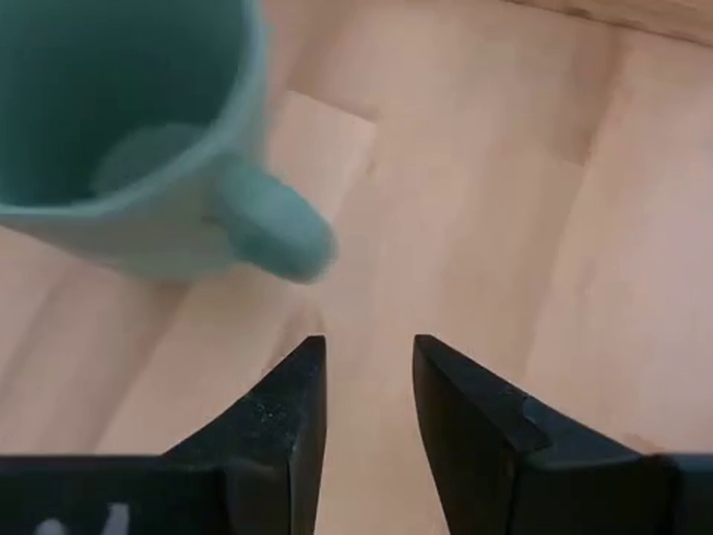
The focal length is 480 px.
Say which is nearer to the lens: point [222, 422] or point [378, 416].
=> Point [222, 422]
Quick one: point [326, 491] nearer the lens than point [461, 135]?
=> Yes
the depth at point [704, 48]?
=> About 244 mm
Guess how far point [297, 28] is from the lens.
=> About 221 mm
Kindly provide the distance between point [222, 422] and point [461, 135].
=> About 182 mm
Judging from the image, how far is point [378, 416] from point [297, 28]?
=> About 174 mm
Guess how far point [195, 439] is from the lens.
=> About 60 mm
